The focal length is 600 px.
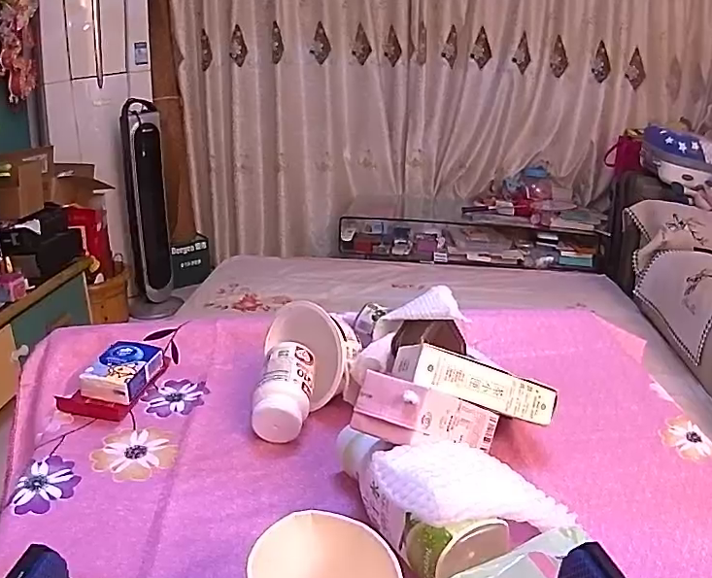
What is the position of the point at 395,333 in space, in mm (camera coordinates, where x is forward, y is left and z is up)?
(510, -34, -38)

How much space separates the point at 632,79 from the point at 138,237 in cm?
248.9

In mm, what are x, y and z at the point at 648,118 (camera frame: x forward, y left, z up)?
(2716, -1484, 917)

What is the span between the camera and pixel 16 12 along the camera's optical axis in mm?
2039

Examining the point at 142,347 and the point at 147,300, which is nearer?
the point at 142,347

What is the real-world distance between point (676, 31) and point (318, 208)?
2115mm

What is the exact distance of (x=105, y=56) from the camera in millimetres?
2379

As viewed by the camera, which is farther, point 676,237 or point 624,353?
point 676,237

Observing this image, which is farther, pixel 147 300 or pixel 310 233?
pixel 310 233

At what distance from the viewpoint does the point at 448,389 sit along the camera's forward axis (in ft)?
1.375

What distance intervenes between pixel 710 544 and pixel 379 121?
2.824 m

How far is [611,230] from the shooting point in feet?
8.471

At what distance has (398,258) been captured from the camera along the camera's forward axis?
2.721 m

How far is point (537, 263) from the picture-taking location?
2.614m

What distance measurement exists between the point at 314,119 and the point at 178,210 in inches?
31.92

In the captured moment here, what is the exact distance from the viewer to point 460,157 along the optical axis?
298.7 centimetres

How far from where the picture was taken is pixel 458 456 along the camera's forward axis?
1.060 ft

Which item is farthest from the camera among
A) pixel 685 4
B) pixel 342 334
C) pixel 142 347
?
pixel 685 4

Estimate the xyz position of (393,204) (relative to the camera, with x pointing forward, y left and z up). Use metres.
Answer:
(3.041, -0.195, 0.433)

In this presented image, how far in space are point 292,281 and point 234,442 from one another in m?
1.992

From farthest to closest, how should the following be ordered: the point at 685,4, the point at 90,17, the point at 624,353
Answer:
1. the point at 685,4
2. the point at 90,17
3. the point at 624,353

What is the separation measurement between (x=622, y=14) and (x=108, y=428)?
9.856 feet

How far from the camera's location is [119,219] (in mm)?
2510
